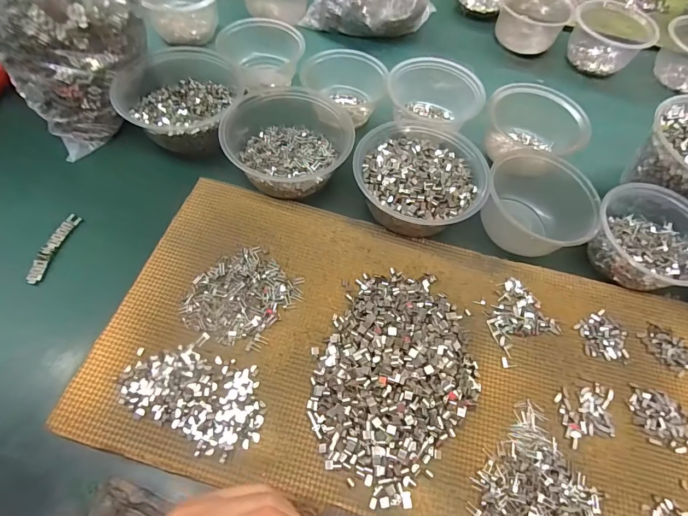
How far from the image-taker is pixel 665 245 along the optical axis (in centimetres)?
37.8

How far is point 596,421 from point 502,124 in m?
0.364

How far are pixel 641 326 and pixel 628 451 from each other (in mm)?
120

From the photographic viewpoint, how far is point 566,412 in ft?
1.056

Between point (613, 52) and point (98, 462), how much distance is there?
2.643ft

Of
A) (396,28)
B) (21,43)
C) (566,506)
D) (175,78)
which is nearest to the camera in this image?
(566,506)

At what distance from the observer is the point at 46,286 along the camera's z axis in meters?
0.356

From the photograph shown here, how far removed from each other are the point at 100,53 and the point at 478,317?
46.2 cm

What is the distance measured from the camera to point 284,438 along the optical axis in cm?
29.7

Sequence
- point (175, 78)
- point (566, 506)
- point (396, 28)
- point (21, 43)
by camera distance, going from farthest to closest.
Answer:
1. point (396, 28)
2. point (175, 78)
3. point (21, 43)
4. point (566, 506)

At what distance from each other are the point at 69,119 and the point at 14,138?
0.222 ft

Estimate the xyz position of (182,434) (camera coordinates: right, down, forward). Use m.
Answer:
(-0.122, 0.134, 0.291)

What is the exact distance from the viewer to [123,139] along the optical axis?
0.445 meters

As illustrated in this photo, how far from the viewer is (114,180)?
0.424 meters

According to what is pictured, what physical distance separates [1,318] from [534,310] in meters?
0.483

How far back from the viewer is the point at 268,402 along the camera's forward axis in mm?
310

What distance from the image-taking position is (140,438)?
289 mm

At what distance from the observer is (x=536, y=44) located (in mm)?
582

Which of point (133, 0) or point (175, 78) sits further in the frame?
point (175, 78)

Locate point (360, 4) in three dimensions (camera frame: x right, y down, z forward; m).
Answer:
(0.022, -0.350, 0.530)

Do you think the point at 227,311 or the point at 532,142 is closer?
the point at 227,311

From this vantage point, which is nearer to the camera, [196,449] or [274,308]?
[196,449]

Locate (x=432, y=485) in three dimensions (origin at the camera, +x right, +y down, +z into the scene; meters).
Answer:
(0.067, 0.173, 0.291)
